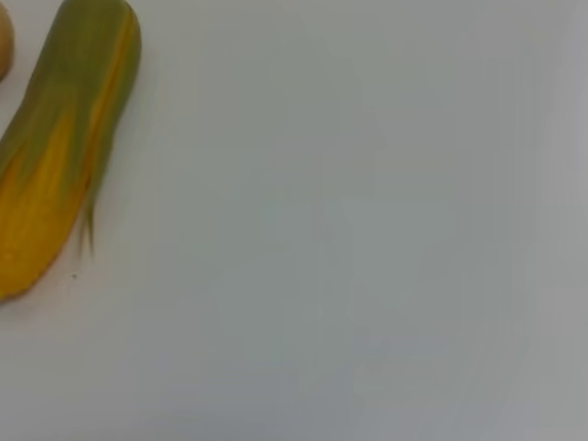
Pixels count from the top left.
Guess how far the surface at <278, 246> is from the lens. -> 391 millimetres
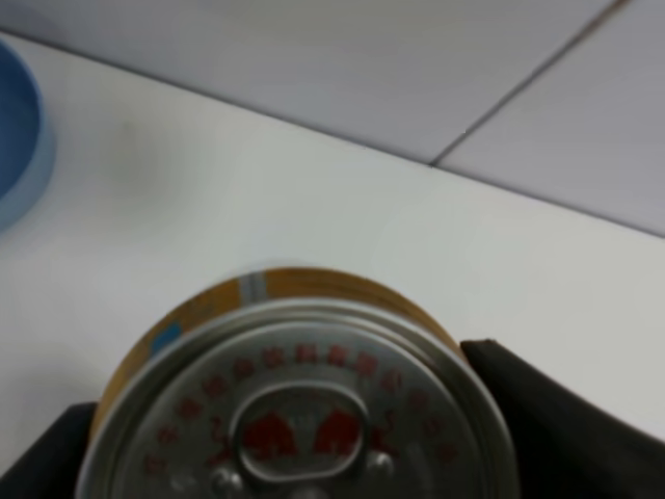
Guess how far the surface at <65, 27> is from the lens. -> 331 millimetres
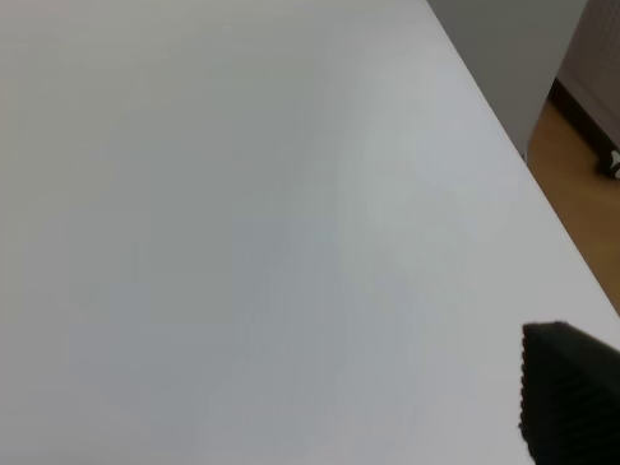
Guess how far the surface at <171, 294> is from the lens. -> 373 millimetres
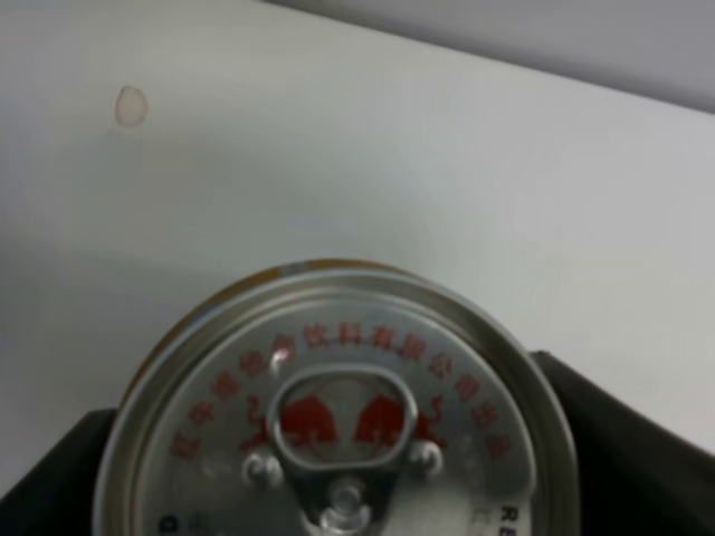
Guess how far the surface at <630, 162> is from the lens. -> 163 millimetres
